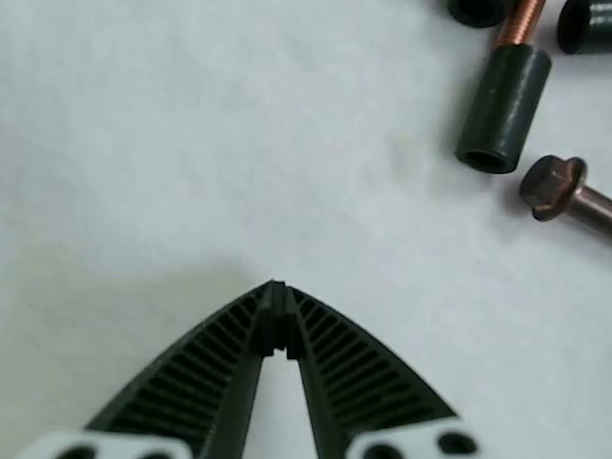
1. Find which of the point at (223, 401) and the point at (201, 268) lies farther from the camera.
point at (201, 268)
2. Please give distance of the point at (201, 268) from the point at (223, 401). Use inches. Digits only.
2.5
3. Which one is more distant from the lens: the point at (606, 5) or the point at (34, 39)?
point at (34, 39)
